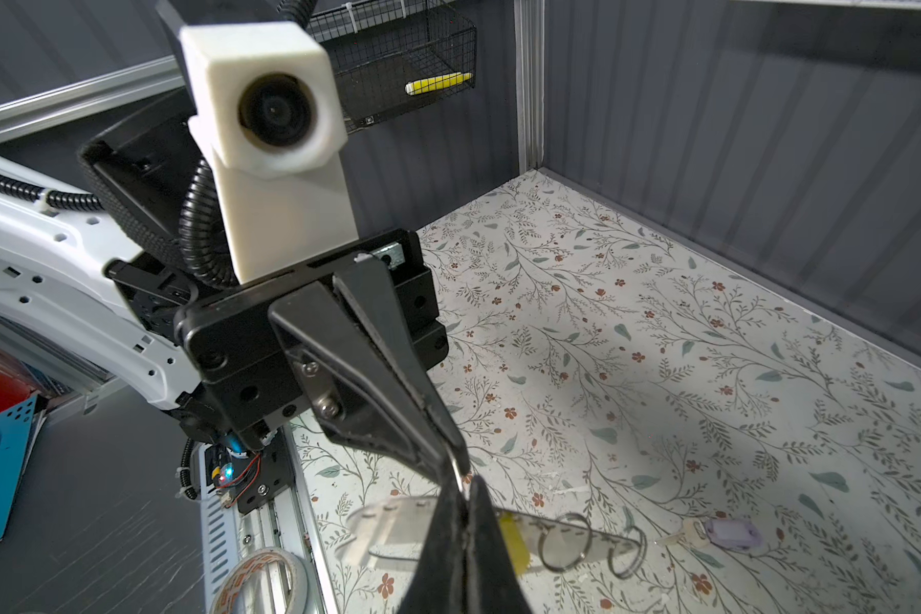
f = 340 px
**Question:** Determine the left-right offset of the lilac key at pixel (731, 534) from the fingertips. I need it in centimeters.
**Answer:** 26.7 to the right

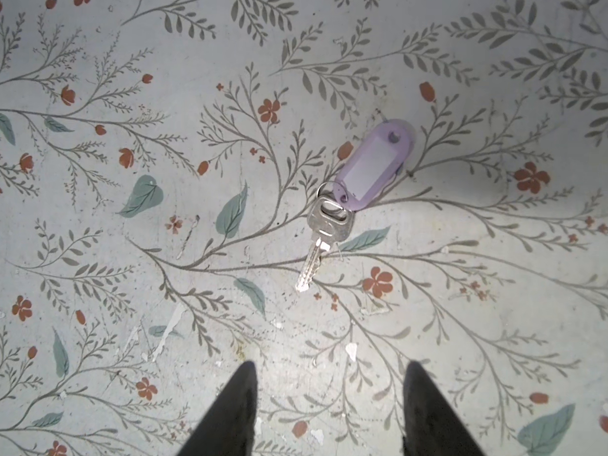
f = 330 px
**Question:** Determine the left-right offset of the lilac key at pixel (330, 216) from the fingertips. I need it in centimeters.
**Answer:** 0.3 to the left

